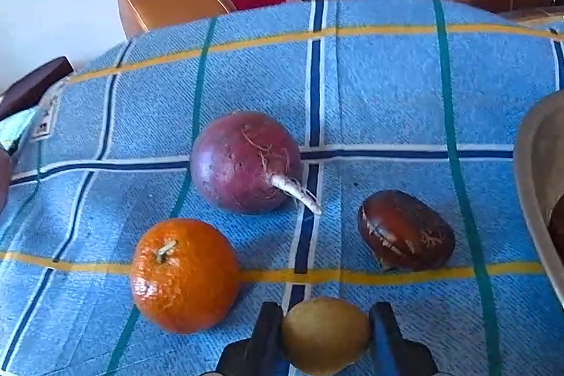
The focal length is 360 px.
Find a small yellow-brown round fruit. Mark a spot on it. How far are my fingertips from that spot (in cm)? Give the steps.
Where the fingertips would meet: at (326, 319), depth ~ 12.9 cm
Small yellow-brown round fruit: at (326, 333), depth ~ 10.4 cm
Ahead = object depth - fingertip depth = 10.4 - 12.9 = -2.5 cm
Right of the fingertips ~ 0.0 cm
Down from the fingertips ~ -0.2 cm
Straight-line distance = sqrt(ahead**2 + right**2 + down**2) = sqrt((-2.5)**2 + 0.0**2 + (-0.2)**2) = 2.5 cm
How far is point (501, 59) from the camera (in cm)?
18.4
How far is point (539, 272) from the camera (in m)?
0.136
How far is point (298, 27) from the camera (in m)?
0.212
